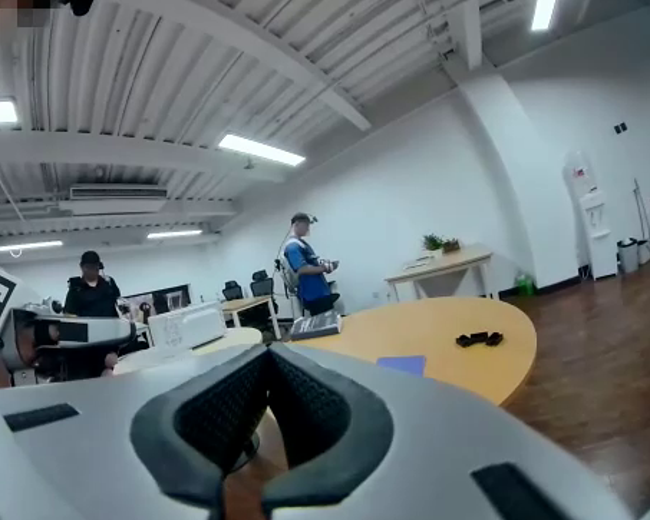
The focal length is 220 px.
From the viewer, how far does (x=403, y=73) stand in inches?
89.20

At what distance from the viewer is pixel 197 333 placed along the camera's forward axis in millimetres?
1206

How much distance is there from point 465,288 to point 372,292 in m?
1.298

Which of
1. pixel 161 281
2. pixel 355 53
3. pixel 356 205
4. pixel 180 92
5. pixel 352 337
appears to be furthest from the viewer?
pixel 161 281

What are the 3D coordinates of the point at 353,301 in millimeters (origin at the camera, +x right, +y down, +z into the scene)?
(470, 671, 3585)

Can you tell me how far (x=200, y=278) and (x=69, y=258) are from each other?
10.627ft

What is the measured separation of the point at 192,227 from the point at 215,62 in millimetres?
4295

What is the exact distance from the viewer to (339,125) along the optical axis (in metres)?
3.041

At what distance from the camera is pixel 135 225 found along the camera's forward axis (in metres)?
3.665

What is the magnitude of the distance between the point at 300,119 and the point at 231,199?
2770 mm

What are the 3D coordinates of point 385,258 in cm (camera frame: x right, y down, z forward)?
(88.0, -1.5, 323.5)

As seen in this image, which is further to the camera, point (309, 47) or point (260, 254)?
point (260, 254)

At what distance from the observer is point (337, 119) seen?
2.926 m

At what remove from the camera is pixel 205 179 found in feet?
10.733

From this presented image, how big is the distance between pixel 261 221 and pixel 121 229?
127.48 inches

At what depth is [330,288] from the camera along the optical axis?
3768 millimetres

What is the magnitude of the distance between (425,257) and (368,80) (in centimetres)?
236.7

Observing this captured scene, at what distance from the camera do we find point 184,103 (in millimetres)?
1566

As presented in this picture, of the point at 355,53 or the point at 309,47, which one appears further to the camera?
the point at 355,53

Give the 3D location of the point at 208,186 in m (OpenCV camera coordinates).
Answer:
(-2.169, -1.391, 3.558)

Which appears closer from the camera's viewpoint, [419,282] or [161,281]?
[419,282]

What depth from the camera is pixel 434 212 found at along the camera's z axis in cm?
278.8

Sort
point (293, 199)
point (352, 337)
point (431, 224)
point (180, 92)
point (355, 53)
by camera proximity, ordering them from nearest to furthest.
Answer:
point (352, 337) < point (180, 92) < point (355, 53) < point (431, 224) < point (293, 199)
